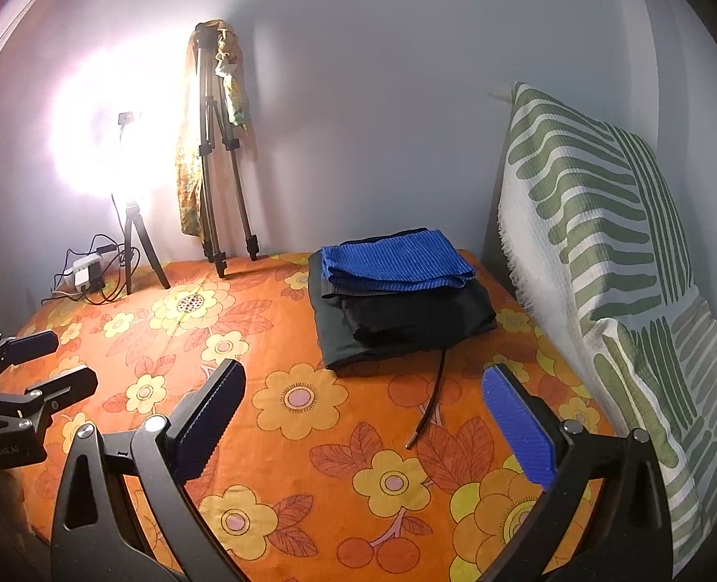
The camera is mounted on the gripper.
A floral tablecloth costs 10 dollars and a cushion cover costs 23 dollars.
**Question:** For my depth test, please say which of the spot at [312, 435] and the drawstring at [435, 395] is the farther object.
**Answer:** The drawstring.

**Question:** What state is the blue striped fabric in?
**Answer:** Folded

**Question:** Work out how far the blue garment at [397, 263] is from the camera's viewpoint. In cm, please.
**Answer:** 42.4 centimeters.

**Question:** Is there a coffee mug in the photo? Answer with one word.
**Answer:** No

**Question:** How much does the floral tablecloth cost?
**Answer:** The floral tablecloth costs 10 dollars.

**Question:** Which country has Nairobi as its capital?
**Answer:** Nairobi is the capital of Kenya.

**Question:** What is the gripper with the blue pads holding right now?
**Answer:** The gripper isn't holding anything.

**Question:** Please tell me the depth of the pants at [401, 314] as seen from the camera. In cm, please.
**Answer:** 34.9 centimeters.

